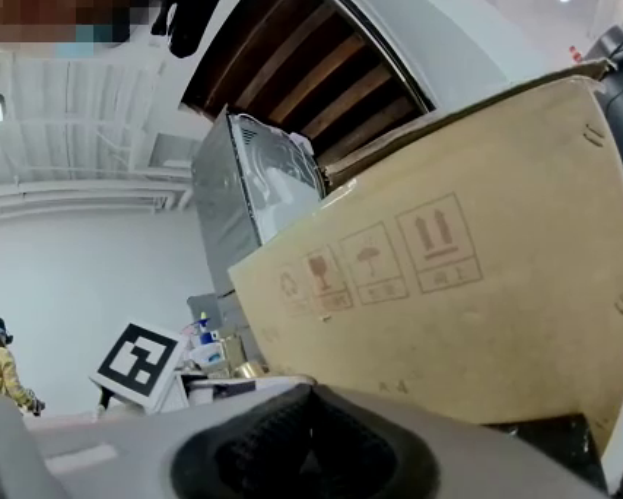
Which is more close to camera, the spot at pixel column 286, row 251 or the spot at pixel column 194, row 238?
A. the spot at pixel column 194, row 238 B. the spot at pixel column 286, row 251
B
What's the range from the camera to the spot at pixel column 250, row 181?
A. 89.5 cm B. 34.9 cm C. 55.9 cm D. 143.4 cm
A
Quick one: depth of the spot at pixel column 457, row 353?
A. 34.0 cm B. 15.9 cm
B
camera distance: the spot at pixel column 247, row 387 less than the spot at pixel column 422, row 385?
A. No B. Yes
B
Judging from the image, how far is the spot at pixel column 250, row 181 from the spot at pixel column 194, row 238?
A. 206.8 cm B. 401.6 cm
A
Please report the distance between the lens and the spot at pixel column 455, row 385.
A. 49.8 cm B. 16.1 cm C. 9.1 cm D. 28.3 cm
B
